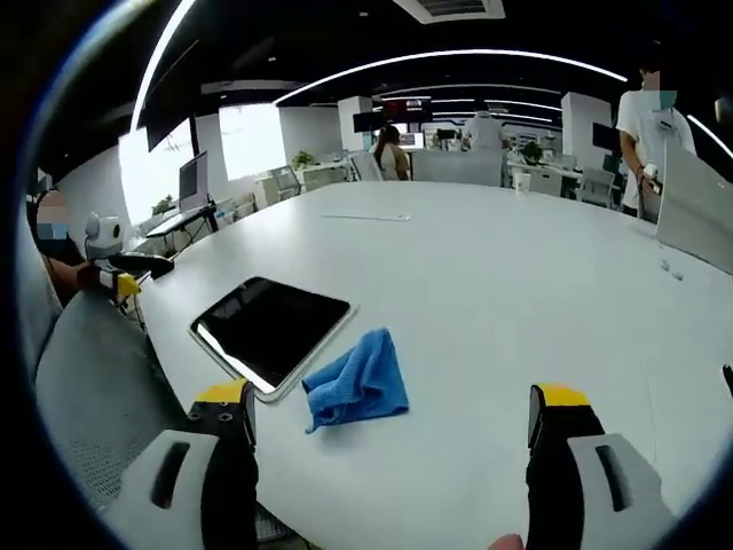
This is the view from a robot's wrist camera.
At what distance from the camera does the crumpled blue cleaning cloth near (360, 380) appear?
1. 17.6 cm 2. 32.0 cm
1. 17.6 cm
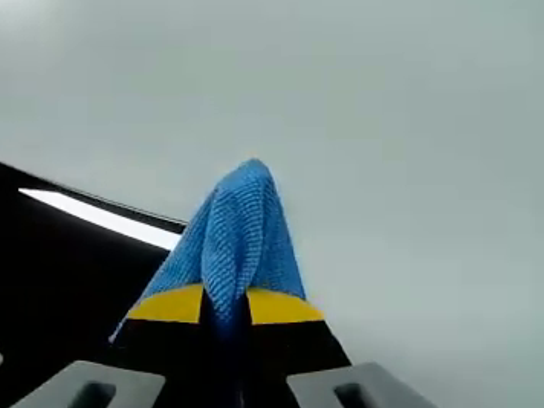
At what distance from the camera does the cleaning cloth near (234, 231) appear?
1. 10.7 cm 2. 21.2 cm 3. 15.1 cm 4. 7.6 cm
1. 10.7 cm
